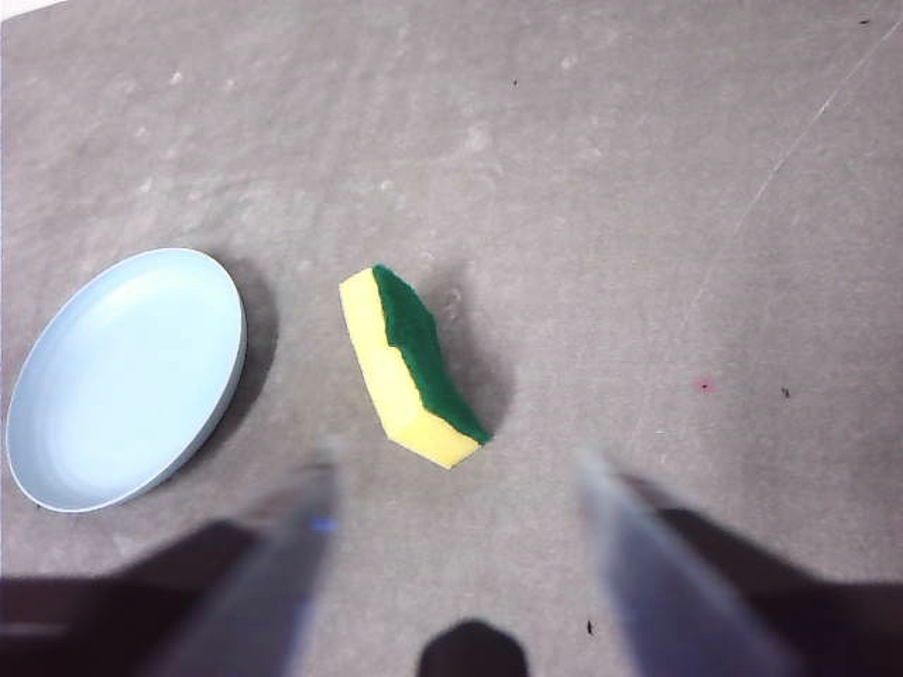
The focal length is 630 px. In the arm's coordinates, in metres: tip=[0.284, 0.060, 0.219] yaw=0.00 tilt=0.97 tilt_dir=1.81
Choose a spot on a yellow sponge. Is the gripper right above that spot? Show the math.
Yellow sponge: at (407, 364)
Where the gripper would land: (594, 614)
Error right in the picture ≈ -0.073 m
Error up in the picture ≈ 0.107 m
Picture right, in the arm's axes = (cos(yaw), sin(yaw)) = (cos(0.00), sin(0.00)) = (1.000, 0.000)
Picture up, in the arm's axes = (-sin(yaw), cos(yaw)) = (0.000, 1.000)
Move = error right × picture right + error up × picture up = -0.073 × (1.000, 0.000) + 0.107 × (0.000, 1.000) = (-0.073, 0.107) m
New position = tip + move = (0.284, 0.060) + (-0.073, 0.107) = (0.211, 0.167) m
Length of the move = √((-0.073)² + 0.107²) = 0.130 m
Lined up (within 0.02 m)? 0.130 ≥ 0.02, so no
